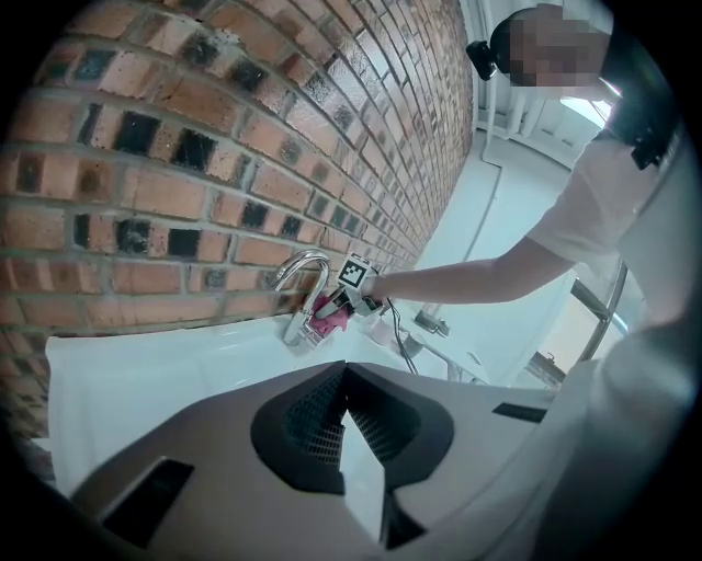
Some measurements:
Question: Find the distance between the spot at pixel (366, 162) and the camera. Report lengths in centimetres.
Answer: 35.8 cm

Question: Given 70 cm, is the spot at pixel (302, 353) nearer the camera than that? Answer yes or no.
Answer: yes

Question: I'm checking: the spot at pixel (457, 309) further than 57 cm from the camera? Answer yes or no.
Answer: yes

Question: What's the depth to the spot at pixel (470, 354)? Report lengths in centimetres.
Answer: 106.7 cm

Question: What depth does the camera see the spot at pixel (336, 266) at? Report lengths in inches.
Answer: 20.1 in

